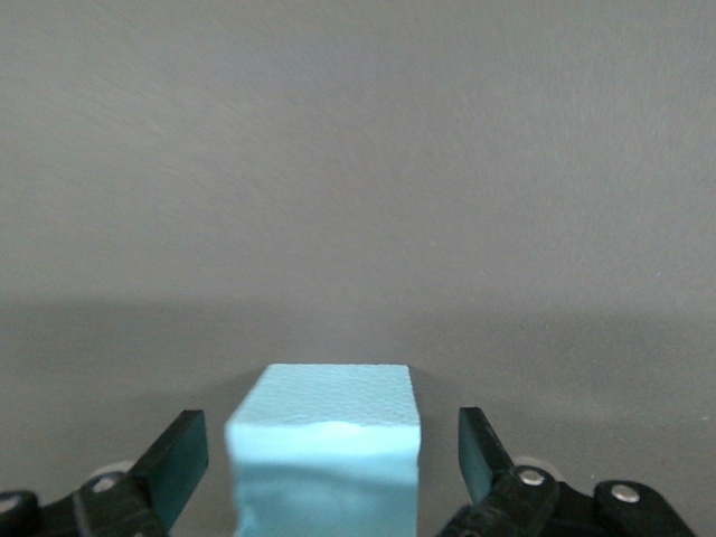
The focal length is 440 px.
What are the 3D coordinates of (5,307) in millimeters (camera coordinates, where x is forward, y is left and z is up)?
(178, 147, -14)

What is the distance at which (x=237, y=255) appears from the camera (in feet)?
0.569

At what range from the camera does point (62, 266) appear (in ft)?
0.576

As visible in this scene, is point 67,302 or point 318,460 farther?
point 67,302

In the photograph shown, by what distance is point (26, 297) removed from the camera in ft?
0.581

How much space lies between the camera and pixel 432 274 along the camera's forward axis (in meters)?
0.173

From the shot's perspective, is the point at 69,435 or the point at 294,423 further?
the point at 69,435

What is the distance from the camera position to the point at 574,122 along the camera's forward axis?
0.166 m

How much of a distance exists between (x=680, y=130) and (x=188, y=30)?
0.636 ft

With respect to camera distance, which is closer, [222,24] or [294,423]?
[294,423]

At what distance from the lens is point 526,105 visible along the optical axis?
0.166m

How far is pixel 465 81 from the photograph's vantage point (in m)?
0.165

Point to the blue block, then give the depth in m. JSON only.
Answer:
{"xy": [323, 446], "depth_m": 0.132}

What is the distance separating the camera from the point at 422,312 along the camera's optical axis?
17.4 centimetres

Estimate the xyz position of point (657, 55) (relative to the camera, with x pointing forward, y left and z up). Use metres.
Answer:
(0.164, -0.113, 0.083)

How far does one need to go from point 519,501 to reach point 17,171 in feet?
0.689

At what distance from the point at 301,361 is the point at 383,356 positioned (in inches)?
1.33

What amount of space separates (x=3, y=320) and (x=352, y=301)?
0.145 meters
